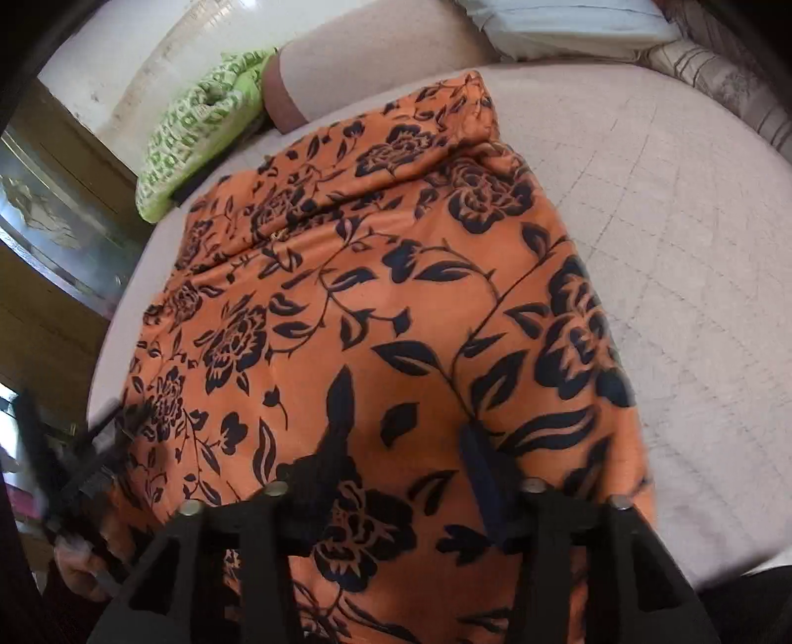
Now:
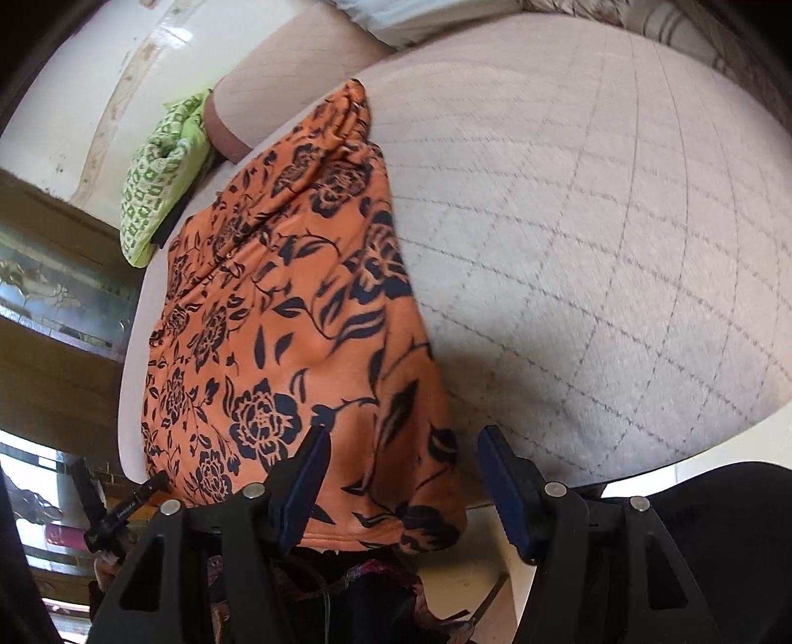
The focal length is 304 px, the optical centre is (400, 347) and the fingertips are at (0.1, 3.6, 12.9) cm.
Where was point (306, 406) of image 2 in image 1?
[434, 522]
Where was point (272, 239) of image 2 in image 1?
[356, 232]
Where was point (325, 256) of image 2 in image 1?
[474, 292]
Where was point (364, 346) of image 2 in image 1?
[557, 462]
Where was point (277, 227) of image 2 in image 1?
[367, 219]
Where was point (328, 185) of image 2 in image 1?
[470, 185]
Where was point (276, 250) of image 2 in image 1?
[370, 253]
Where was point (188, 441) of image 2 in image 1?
[181, 476]
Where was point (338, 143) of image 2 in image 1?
[482, 135]
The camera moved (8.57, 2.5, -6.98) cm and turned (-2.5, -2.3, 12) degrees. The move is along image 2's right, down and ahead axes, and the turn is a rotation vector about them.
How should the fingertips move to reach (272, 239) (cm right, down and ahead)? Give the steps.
In image 1: (356, 232)
Lens distortion: too large to triangulate
Depth ≈ 25.9 cm
Right of the camera ≈ -12.2 cm
Down from the camera ≈ -10.4 cm
From the fingertips = (right, down, depth) − fingertips = (-12.2, -10.4, 25.9) − (0.1, 3.6, 12.9) = (-12.3, -14.0, 13.0) cm
Would the fingertips close on that exact spot? no
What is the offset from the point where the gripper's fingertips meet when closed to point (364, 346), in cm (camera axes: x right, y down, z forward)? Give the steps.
In image 1: (557, 462)
Lens distortion: too large to triangulate
Depth ≈ 16.1 cm
Right of the camera = (x − centre x) × depth ÷ focal length = (364 − 400) × 16.1 ÷ 304 = -1.9 cm
Down from the camera = (y − centre y) × depth ÷ focal length = (346 − 347) × 16.1 ÷ 304 = -0.1 cm
From the fingertips = (right, down, depth) − fingertips = (-1.9, -0.1, 16.1) − (0.1, 3.6, 12.9) = (-2.0, -3.7, 3.2) cm
Would the fingertips close on that exact spot? no
